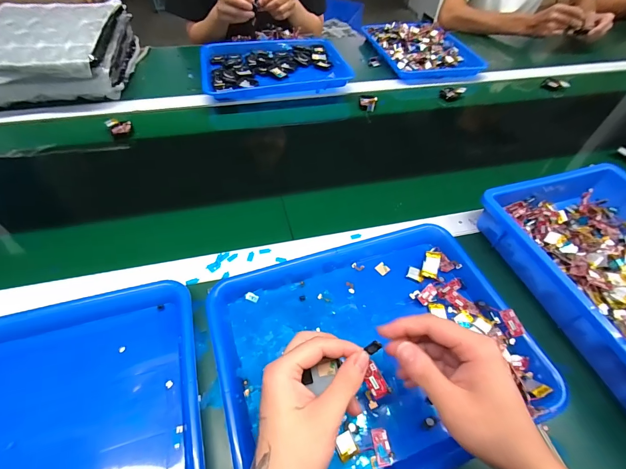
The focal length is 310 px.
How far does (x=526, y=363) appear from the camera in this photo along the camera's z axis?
1.118 ft

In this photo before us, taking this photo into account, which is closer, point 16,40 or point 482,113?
point 16,40

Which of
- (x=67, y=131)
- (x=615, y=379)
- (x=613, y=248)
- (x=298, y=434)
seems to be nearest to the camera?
(x=298, y=434)

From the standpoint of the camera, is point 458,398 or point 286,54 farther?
point 286,54

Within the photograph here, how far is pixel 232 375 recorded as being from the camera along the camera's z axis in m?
0.315

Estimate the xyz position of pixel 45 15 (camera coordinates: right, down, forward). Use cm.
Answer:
(-54.4, -44.6, 63.1)

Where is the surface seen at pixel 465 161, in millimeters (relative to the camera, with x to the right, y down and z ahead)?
(695, -333, 1413)

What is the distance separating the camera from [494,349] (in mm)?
237

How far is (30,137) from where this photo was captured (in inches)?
26.34

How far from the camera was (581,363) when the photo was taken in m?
0.361

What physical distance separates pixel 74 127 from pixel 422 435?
2.815 feet

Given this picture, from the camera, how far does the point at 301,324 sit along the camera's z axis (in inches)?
14.28

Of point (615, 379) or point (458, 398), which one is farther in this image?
point (615, 379)

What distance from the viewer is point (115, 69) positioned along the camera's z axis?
0.616 metres

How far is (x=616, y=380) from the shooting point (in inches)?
12.97

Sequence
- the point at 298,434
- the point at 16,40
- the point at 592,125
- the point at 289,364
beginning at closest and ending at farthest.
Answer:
the point at 298,434 → the point at 289,364 → the point at 16,40 → the point at 592,125

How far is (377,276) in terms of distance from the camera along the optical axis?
0.412m

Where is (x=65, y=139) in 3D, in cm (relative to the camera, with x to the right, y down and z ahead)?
(-55.2, -21.2, 69.4)

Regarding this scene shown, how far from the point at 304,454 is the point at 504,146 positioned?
1.437 m

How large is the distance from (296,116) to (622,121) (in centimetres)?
107.0

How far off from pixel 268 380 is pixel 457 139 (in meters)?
1.441

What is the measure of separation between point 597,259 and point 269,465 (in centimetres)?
47.3

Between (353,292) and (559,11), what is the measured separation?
3.204 feet
